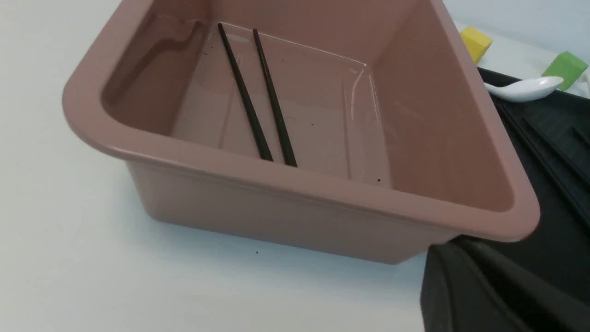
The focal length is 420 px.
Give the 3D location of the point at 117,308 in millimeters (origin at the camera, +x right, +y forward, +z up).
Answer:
(-86, 200, -66)

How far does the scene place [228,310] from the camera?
0.22m

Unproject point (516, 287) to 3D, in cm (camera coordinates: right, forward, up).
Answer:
(5.0, 9.6, -2.7)

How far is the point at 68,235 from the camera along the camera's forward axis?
0.22m

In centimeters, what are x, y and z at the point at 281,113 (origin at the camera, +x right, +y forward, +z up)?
(-1.2, 33.0, 4.6)

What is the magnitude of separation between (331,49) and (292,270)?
251mm

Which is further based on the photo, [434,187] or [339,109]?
[339,109]

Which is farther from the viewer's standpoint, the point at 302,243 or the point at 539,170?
the point at 539,170

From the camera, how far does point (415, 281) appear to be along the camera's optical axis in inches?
10.50

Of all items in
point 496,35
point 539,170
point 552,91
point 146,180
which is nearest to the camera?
point 146,180

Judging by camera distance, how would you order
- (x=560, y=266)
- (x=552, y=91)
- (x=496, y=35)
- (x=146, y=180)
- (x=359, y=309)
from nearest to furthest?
(x=146, y=180) → (x=359, y=309) → (x=560, y=266) → (x=552, y=91) → (x=496, y=35)

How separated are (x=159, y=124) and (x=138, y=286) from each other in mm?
97

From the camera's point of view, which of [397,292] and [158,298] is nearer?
[158,298]

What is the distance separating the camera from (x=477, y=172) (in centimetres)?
24.3

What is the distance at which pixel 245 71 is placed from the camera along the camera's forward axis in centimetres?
35.6

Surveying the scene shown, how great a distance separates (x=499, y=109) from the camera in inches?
17.55

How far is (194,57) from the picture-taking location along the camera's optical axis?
336 millimetres

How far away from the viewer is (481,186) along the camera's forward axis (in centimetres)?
23.6

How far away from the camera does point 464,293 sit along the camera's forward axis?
0.304 ft

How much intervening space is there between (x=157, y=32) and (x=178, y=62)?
0.05 meters

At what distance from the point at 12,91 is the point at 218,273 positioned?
180 mm

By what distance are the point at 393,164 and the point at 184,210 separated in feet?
0.58
